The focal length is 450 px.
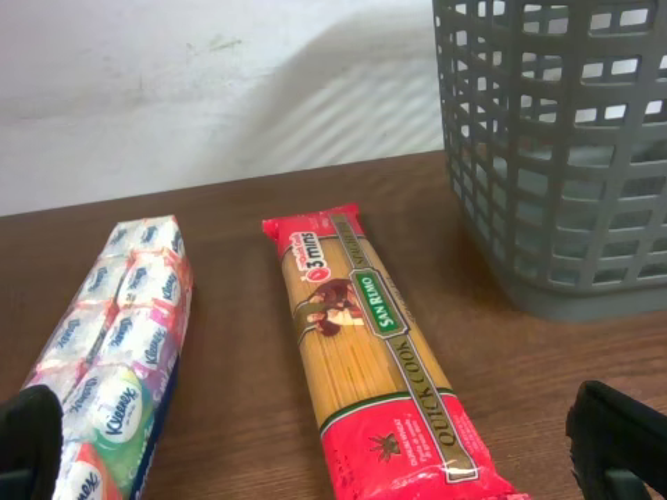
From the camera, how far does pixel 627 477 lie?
3.18 inches

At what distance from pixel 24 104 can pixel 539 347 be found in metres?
0.61

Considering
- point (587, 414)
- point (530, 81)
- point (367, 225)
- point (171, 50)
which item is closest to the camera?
point (587, 414)

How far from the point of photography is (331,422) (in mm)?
257

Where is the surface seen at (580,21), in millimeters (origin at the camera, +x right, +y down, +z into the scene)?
(114, -106, 205)

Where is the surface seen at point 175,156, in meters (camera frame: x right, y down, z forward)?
(-0.206, -0.123, 0.594)

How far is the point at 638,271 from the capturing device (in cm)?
29.7

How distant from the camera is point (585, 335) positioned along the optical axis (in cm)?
32.3

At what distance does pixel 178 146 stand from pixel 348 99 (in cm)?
22.8

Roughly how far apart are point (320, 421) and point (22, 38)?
0.53 meters

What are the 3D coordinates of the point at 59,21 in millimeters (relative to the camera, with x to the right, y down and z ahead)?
(-303, -253, 501)

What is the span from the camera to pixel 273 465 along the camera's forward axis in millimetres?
267

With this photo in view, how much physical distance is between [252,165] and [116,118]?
0.573 ft

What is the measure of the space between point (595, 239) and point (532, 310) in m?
0.09

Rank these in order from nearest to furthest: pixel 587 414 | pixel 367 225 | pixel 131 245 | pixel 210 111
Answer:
pixel 587 414 < pixel 131 245 < pixel 367 225 < pixel 210 111

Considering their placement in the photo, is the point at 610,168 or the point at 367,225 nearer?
the point at 610,168

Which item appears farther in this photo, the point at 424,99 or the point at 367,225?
the point at 424,99

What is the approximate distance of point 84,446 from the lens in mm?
211

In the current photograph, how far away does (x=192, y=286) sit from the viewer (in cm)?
39.1

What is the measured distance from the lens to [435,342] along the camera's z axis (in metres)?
0.33

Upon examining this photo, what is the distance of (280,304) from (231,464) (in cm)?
14.5

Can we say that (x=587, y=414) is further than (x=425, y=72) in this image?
No

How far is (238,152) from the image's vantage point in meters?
0.60
